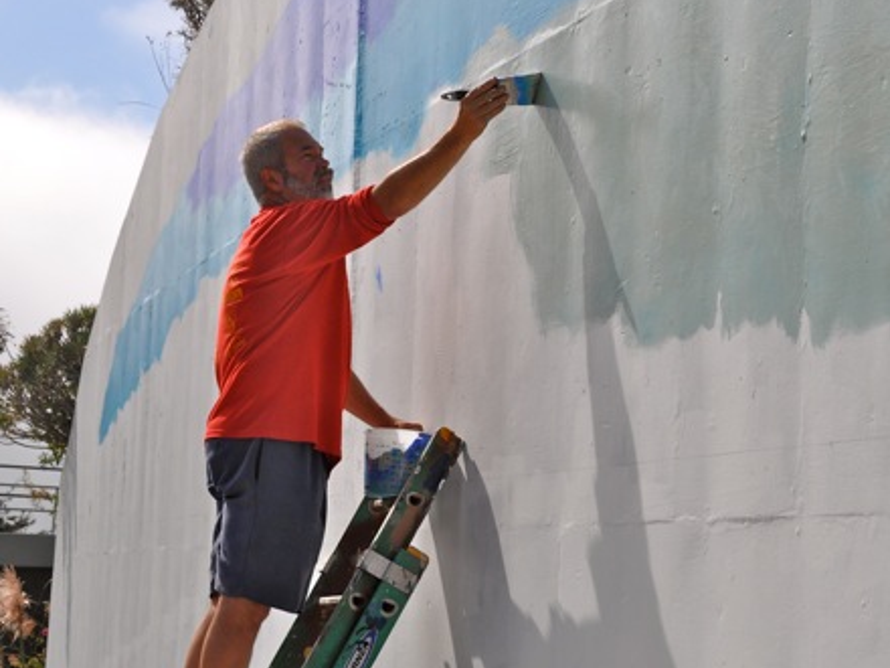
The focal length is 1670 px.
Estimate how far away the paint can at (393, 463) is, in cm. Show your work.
Edges: (393, 429), (393, 498)
Physical size ~ 16.6 cm
Size in the image = 498 - 429 = 69 px
Depth = focal length * physical size / size in the image = 1670 * 16.6 / 69 = 401.8 cm
